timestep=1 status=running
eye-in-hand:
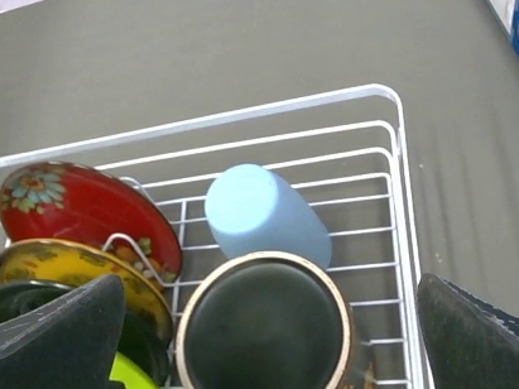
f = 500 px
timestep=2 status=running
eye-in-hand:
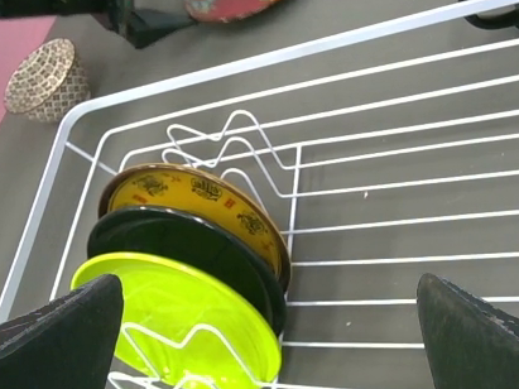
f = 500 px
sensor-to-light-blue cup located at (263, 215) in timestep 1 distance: 31.5 cm
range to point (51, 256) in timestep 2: 54.8 cm
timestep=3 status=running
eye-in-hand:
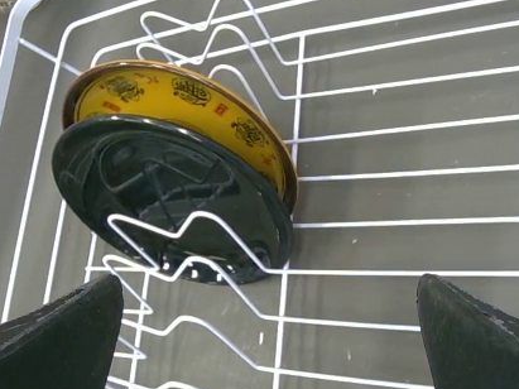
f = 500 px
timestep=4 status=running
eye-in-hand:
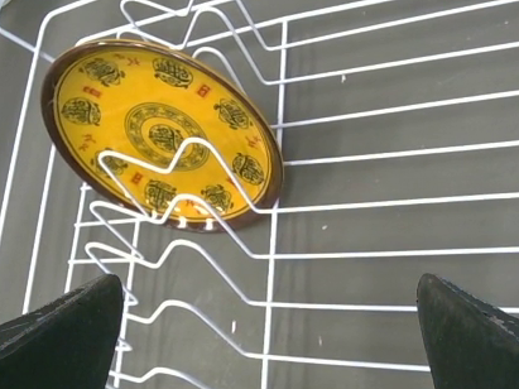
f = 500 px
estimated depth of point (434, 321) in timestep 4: 13.1 cm
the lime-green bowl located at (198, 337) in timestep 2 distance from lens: 32.7 cm
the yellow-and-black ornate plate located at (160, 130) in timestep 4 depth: 30.8 cm
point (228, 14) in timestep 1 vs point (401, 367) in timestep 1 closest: Point (401, 367) in timestep 1
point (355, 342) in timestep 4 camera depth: 28.7 cm
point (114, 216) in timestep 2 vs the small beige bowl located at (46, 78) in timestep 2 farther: The small beige bowl located at (46, 78) in timestep 2
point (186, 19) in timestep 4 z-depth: 42.8 cm
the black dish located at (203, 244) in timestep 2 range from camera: 31.1 cm
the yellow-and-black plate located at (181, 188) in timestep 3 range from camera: 28.1 cm
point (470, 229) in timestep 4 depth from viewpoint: 27.6 cm
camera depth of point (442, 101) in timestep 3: 31.4 cm
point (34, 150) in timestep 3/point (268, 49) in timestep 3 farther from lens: Point (34, 150) in timestep 3
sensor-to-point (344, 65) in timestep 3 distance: 35.6 cm
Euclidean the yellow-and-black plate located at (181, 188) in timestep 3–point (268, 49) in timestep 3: 16.4 cm
